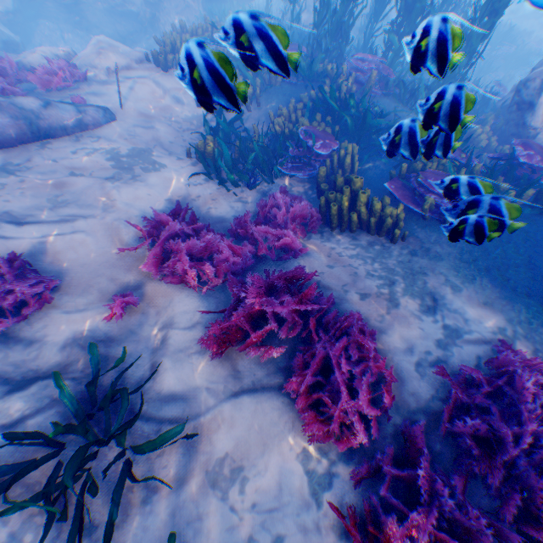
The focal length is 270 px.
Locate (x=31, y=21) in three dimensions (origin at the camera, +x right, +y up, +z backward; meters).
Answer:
(-13.07, 13.62, -14.80)

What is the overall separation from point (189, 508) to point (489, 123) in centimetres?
1073

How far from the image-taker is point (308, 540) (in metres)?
2.40

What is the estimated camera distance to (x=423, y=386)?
3064 millimetres

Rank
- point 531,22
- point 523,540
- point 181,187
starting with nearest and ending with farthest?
point 523,540 → point 181,187 → point 531,22

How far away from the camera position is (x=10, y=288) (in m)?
3.51

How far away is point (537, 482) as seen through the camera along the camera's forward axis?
221cm

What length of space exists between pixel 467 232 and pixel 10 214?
651cm

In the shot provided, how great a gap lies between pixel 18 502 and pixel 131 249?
2999mm

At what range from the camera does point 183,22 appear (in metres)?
10.1

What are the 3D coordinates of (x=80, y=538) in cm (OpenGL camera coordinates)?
(-167, -232, -237)

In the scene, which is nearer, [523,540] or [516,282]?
[523,540]

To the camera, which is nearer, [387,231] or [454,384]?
[454,384]

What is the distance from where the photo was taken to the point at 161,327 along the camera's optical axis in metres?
3.68

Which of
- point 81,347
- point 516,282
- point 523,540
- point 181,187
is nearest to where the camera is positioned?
point 523,540

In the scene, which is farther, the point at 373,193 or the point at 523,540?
the point at 373,193

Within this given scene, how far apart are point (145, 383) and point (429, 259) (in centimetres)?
453

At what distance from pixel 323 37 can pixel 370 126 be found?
405 centimetres

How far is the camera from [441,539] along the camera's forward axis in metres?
2.14

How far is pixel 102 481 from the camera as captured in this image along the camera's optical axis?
2676 millimetres

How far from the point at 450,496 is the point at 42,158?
8.33 m

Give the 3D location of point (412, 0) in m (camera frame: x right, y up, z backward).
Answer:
(3.85, 7.39, -7.40)

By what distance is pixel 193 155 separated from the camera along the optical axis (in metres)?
6.80
